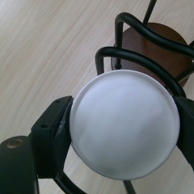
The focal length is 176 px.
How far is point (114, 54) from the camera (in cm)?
11.1
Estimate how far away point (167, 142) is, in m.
0.081
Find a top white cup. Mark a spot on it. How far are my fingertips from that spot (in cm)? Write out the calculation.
Where the fingertips would meet: pixel (120, 108), depth ~ 11.4 cm
Top white cup: pixel (124, 129), depth ~ 8.3 cm
Forward = object depth - fingertip depth = 8.3 - 11.4 = -3.1 cm
Right of the fingertips ~ -0.1 cm
Down from the fingertips ~ 0.8 cm
Total distance = sqrt(forward**2 + right**2 + down**2) = sqrt((-3.1)**2 + (-0.1)**2 + 0.8**2) = 3.2 cm
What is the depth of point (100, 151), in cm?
8.2
